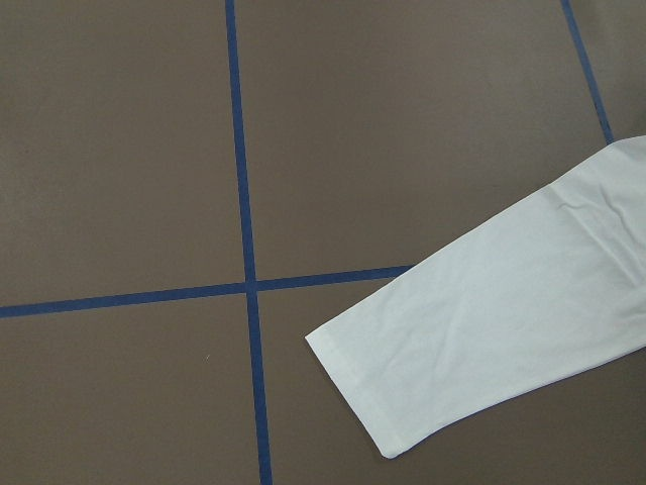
Of the surface at (3,76) and the surface at (188,385), which sits deeper in the scene?
A) the surface at (188,385)
B) the surface at (3,76)
B) the surface at (3,76)
The surface at (165,54) — depth?
A) 71.9 cm
B) 50.4 cm
C) 102.6 cm
B) 50.4 cm
the surface at (288,30) vs the surface at (337,432), which is further away
A) the surface at (337,432)
B) the surface at (288,30)
B) the surface at (288,30)
Can you measure the surface at (188,385) to the surface at (81,347)?
A) 10.1 cm
B) 7.0 cm
A) 10.1 cm
What is the distance between the camera and the surface at (81,347)?
A) 78.3 cm
B) 41.6 cm
B) 41.6 cm
Find the distance between the surface at (372,216) and the camera.
A) 14.1 cm
B) 25.7 cm
C) 85.2 cm
D) 46.8 cm
D) 46.8 cm
